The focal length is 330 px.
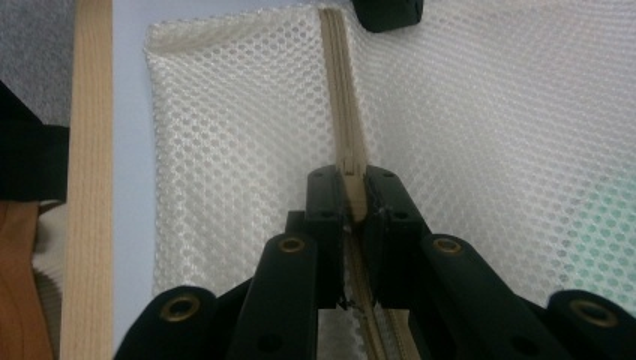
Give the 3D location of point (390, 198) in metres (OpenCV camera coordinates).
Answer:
(0.018, 0.005, 0.081)

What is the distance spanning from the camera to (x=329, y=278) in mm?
75

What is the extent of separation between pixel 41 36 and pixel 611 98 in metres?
1.179

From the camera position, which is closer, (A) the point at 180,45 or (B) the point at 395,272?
(B) the point at 395,272

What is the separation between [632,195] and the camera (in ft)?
0.410

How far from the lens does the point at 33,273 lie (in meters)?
0.159

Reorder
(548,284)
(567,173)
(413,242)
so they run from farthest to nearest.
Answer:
1. (567,173)
2. (548,284)
3. (413,242)

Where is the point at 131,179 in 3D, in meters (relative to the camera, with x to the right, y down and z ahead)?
(-0.071, 0.000, 0.123)

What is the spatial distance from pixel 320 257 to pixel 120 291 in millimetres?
81

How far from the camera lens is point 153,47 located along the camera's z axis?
0.134 metres

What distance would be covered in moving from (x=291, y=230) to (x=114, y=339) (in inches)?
3.53

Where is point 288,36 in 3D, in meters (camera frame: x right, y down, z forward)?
(-0.012, -0.061, 0.139)

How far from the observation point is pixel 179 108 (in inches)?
5.00

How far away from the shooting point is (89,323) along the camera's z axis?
120mm

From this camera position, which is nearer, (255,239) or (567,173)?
(255,239)

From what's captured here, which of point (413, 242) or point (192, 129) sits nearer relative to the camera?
point (413, 242)

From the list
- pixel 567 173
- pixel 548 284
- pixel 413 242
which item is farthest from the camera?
pixel 567 173

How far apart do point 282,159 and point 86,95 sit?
0.108 metres

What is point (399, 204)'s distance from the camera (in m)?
0.078

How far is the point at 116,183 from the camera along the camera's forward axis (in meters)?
0.123

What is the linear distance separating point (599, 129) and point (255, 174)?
143mm

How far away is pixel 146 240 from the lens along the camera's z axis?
0.117 m

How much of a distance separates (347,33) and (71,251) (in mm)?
145
